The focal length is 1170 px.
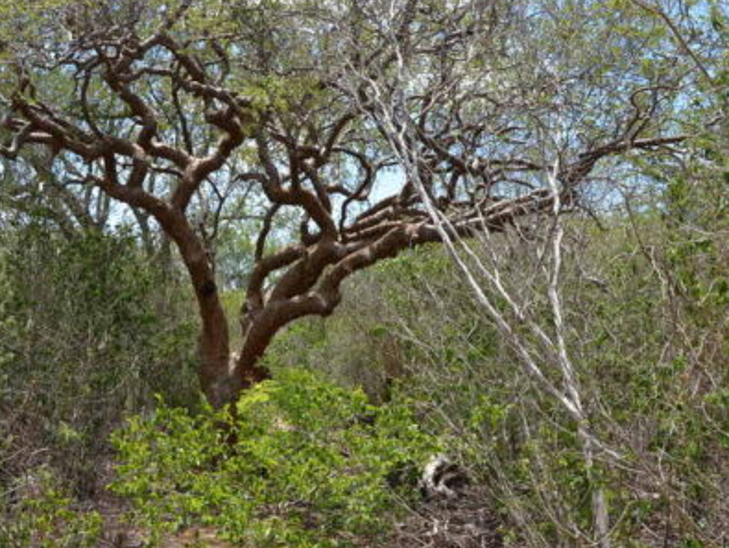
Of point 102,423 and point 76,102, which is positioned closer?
point 102,423

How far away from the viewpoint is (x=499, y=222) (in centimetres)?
701

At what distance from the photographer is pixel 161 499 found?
6.46m

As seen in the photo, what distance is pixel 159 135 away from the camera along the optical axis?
13797mm

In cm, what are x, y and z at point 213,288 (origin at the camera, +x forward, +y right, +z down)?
(1251, -162, 16)

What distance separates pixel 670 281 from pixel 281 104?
6362 mm

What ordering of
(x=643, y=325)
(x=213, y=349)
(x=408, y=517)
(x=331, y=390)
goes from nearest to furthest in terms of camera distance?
1. (x=643, y=325)
2. (x=331, y=390)
3. (x=408, y=517)
4. (x=213, y=349)

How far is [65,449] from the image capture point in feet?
32.2

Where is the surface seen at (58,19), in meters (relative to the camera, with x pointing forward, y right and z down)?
(10.07, -2.65, -2.20)

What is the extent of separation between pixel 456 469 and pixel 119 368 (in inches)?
128

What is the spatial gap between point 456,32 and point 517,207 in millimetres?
2832

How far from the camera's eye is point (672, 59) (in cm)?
537

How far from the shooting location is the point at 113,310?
1067 centimetres

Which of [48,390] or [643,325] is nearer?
[643,325]

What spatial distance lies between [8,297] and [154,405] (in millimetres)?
2420

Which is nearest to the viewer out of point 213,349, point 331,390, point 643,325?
point 643,325

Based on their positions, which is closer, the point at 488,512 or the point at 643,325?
the point at 643,325

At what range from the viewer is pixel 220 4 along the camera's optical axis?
1071 cm

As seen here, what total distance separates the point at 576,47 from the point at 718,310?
3.75 m

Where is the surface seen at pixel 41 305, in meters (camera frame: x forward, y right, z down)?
(10.00, -2.78, 0.27)

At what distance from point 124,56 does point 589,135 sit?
4.85 metres

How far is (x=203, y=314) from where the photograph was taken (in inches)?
495

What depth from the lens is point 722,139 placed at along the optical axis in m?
4.38
